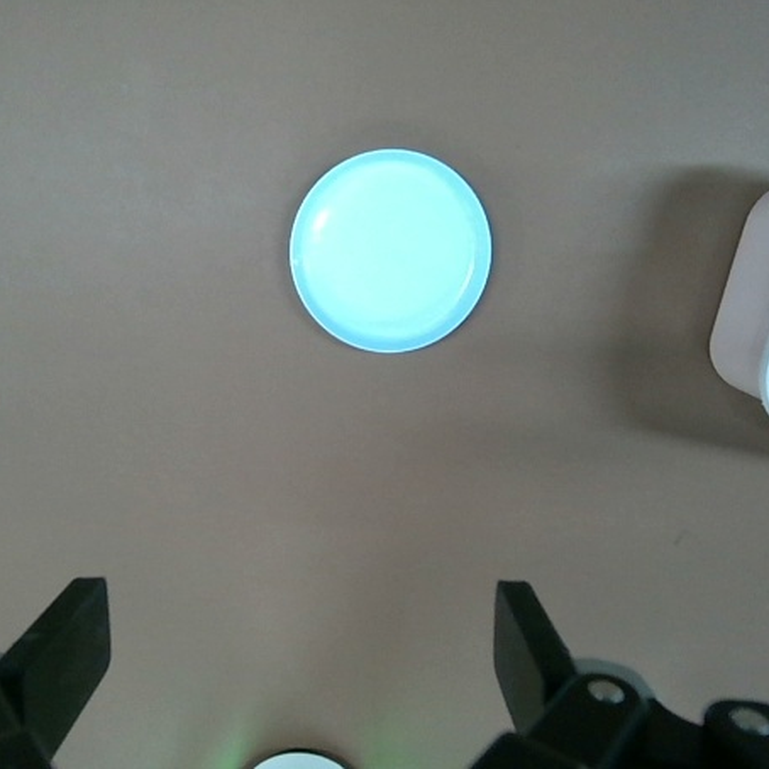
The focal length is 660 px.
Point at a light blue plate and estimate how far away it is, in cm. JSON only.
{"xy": [392, 236], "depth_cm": 61.5}
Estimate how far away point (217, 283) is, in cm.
63.6
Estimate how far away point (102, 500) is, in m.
0.68
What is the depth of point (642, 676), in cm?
69.1
